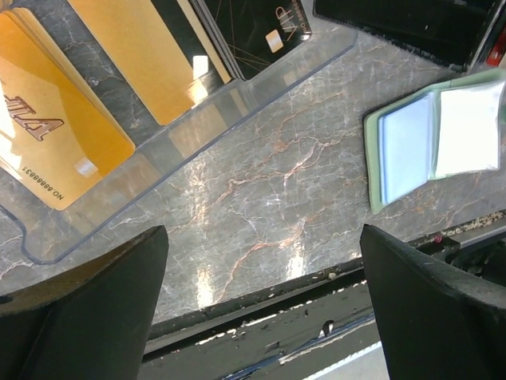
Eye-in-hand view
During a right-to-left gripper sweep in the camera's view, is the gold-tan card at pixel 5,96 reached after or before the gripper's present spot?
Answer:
after
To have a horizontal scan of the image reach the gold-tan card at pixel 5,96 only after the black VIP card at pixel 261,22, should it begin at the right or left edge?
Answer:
right
